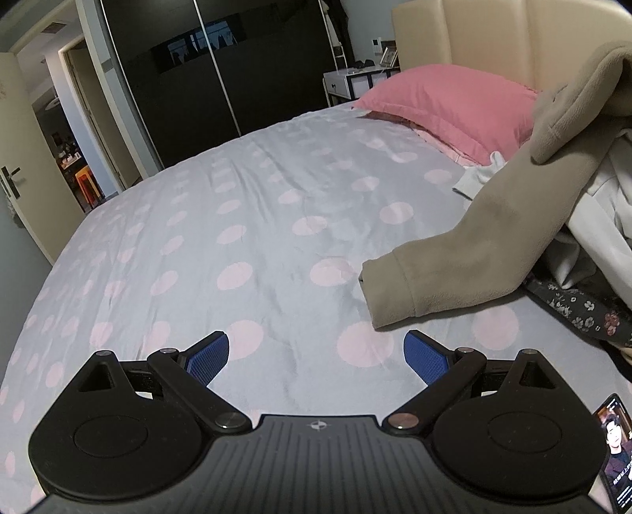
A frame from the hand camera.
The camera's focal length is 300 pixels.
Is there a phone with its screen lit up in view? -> Yes, a phone with a lit screen is at the lower right edge.
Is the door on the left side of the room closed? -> No, it's open.
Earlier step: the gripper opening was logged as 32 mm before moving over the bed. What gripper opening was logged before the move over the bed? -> 32 mm
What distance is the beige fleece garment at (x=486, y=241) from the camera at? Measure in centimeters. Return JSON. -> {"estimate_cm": 37.0}
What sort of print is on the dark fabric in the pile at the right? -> It has a small floral print.
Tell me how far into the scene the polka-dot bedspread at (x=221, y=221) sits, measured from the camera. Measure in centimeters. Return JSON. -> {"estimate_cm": 69.2}
